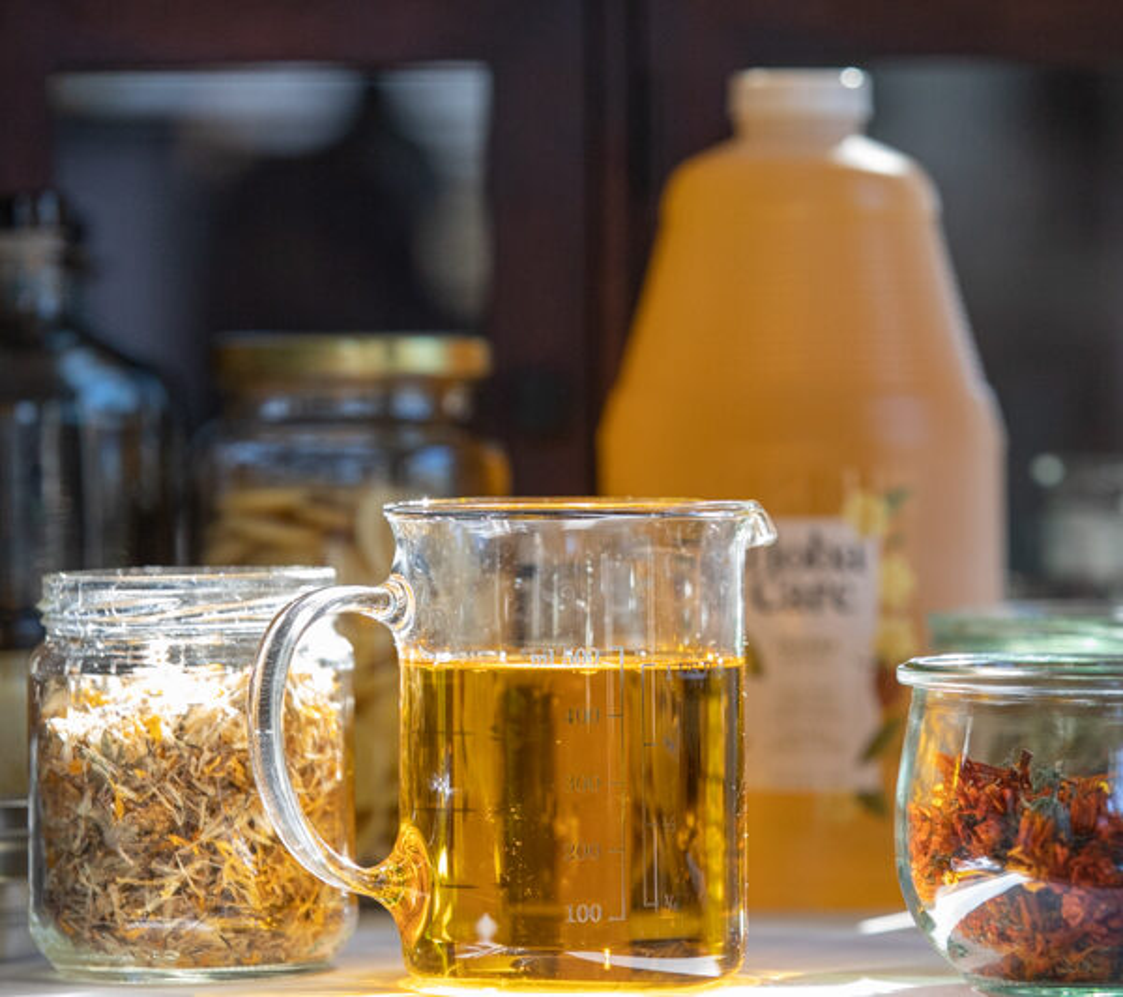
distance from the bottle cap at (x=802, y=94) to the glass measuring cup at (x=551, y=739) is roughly 294 millimeters
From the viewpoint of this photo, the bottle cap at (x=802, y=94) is 1007 millimeters away.
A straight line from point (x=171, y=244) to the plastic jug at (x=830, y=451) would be 258 millimeters long.
